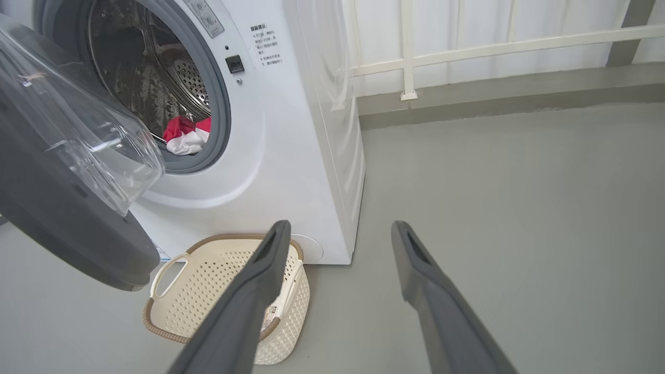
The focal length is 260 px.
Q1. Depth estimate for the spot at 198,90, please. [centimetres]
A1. It's roughly 78 centimetres from the lens.

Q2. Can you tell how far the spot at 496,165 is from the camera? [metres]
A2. The spot at 496,165 sits about 0.81 metres away.

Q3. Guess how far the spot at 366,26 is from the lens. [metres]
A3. The camera is 1.13 metres from the spot at 366,26.

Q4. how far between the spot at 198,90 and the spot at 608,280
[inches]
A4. approx 44 inches

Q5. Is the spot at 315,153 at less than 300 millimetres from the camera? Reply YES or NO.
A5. NO

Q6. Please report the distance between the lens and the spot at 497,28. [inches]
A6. Close to 41 inches.

